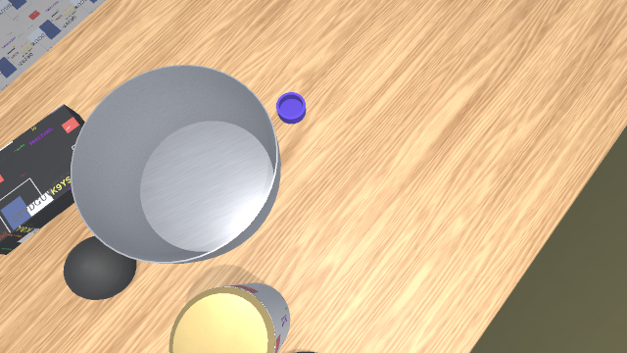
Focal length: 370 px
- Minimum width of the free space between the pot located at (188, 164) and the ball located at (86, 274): 1.0 cm
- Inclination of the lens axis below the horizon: 75 degrees
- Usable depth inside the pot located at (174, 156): 8.7 cm
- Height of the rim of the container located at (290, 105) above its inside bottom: 1.0 cm
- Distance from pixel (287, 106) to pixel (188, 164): 12.0 cm
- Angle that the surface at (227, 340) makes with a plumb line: 90 degrees
